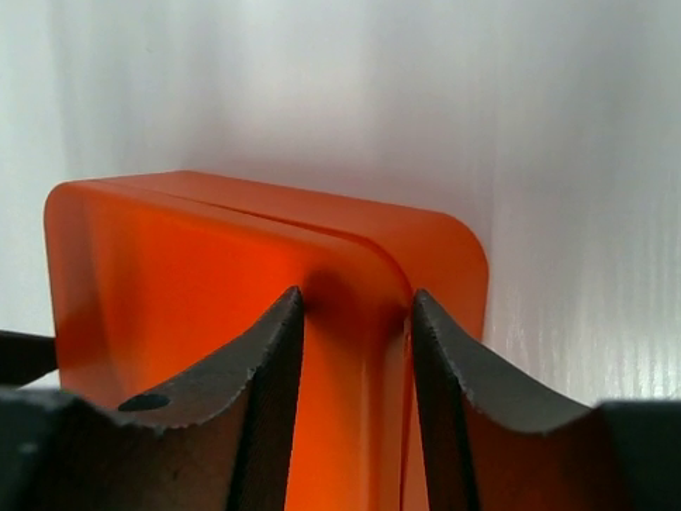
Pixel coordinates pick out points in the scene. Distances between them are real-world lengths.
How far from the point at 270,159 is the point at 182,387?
16.8cm

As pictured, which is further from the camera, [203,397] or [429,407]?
[429,407]

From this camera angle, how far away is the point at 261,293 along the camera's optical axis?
0.164m

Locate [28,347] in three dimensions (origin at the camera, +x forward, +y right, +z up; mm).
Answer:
(257, -141, -41)

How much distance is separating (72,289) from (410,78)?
0.531ft

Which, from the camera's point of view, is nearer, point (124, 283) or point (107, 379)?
point (124, 283)

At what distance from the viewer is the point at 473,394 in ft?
0.260

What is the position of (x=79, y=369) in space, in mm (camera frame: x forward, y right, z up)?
(243, -112, -49)

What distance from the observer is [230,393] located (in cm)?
8.1

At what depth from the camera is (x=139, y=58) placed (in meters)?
0.280

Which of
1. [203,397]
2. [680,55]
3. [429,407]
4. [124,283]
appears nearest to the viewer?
[203,397]

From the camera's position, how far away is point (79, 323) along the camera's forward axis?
0.236m

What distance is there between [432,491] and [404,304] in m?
0.049

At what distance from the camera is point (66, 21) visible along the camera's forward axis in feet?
1.027

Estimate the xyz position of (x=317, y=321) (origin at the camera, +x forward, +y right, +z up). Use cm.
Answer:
(15.2, -0.6, -1.8)

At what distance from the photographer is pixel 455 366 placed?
0.092 metres

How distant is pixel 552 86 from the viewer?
16.5 centimetres

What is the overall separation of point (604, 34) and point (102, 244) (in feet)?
0.616

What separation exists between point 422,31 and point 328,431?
134 millimetres

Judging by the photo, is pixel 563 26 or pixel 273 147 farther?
pixel 273 147

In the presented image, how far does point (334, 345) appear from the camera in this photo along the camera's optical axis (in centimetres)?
15.0

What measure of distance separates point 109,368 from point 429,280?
143 millimetres

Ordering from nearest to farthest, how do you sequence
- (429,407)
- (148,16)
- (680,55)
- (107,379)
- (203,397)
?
1. (203,397)
2. (429,407)
3. (680,55)
4. (107,379)
5. (148,16)
